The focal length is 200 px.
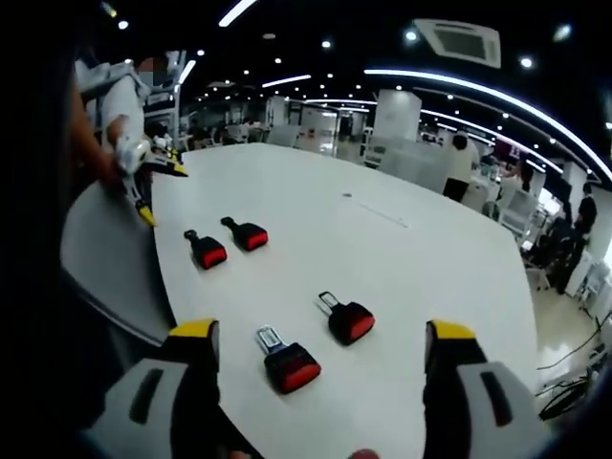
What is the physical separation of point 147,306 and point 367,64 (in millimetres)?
5520

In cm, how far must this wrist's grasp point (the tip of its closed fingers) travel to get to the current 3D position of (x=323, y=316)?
15.7

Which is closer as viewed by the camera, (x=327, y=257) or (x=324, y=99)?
(x=327, y=257)

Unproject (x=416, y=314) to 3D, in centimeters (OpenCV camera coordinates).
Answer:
(16.9, 13.1, 28.2)

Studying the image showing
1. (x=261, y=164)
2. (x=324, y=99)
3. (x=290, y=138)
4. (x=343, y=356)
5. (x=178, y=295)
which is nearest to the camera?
(x=343, y=356)

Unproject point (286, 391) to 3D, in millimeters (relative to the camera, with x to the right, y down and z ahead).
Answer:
(-29, 168, 166)

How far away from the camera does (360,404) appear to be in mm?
162

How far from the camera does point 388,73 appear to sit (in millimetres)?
3412

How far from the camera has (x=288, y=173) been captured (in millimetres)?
904

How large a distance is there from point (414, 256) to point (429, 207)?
0.434 m

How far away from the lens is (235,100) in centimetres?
514.5

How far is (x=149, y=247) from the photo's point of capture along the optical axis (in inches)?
14.11

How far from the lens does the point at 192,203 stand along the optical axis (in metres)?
0.545

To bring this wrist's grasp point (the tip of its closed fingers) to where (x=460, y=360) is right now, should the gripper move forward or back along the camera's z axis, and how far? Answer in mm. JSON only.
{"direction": "back", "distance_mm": 68}

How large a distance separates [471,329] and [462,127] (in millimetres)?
6592

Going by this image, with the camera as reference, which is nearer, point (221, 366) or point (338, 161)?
point (221, 366)

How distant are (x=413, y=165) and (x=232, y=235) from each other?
1.141 meters

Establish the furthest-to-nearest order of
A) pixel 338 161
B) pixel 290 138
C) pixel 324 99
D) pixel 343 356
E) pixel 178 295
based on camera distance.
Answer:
pixel 324 99 > pixel 290 138 > pixel 338 161 > pixel 178 295 > pixel 343 356

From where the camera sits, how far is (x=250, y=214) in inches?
20.17

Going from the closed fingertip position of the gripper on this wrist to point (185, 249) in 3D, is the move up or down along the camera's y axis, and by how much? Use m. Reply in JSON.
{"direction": "up", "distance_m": 0.031}

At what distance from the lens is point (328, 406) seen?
15.9 cm

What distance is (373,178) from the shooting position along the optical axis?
1012 millimetres

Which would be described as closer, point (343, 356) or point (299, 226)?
point (343, 356)

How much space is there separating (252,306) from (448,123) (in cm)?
670.6

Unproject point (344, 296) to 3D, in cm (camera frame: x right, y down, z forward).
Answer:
(5.0, 10.0, 30.8)

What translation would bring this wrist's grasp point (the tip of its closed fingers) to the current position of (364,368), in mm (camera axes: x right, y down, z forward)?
(59, 104, 78)

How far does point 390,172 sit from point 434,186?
1.023 feet
